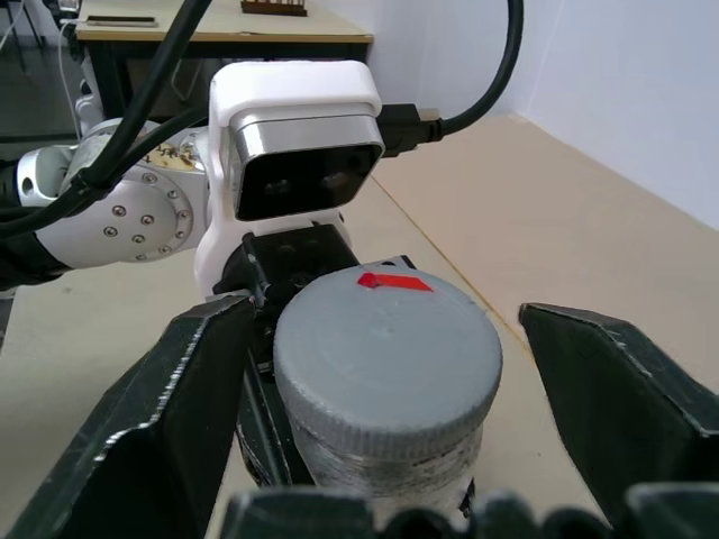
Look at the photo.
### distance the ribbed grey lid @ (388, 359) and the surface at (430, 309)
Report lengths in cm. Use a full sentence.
The segment joining the ribbed grey lid @ (388, 359) and the surface at (430, 309) has a length of 1.8 cm.

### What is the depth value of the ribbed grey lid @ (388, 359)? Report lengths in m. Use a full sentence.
The distance from the camera to the ribbed grey lid @ (388, 359) is 0.085 m.

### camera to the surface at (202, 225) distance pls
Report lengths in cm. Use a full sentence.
Relative to the camera, the surface at (202, 225) sits at a depth of 21.7 cm.

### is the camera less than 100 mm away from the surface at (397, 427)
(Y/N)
Y

